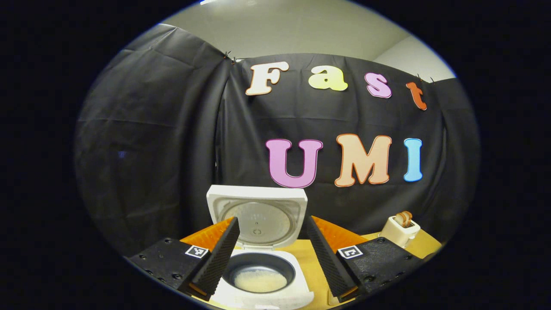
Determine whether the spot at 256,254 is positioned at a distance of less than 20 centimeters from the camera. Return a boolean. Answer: False
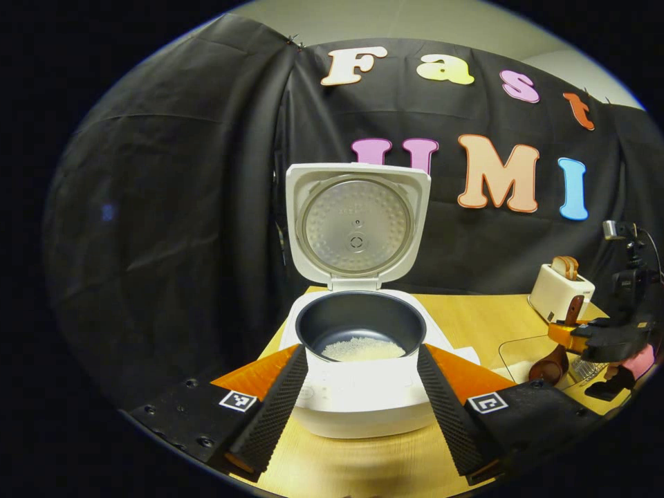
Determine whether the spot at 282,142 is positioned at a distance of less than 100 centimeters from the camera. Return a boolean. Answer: True
